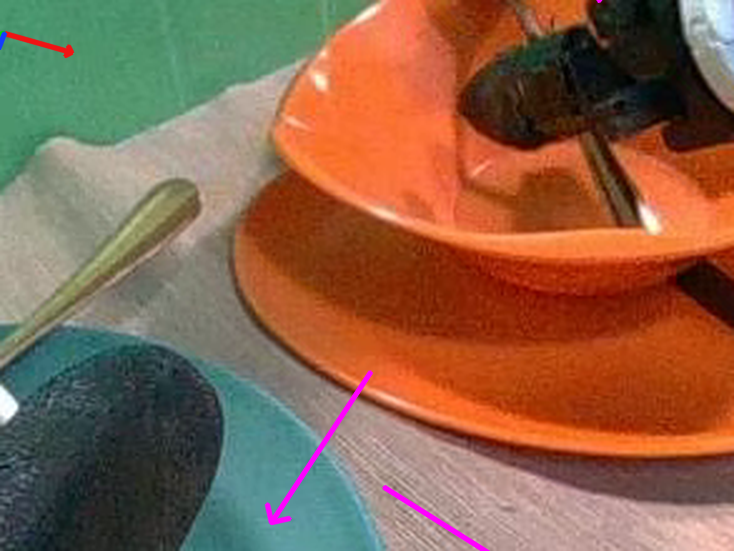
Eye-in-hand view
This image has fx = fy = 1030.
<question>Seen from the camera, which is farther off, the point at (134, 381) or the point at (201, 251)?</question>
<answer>The point at (201, 251), it's more distant.</answer>
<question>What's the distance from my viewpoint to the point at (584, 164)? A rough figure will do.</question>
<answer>About 35 cm.</answer>
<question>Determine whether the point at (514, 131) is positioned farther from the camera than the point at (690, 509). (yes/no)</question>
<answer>Yes.</answer>
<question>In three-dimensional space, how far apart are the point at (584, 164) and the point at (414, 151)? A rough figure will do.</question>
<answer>Estimated: 6 cm.</answer>
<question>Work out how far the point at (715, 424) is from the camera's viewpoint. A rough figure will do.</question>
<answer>I'd estimate 25 cm.</answer>
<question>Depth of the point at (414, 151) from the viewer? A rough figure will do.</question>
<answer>Roughly 34 cm from the viewpoint.</answer>
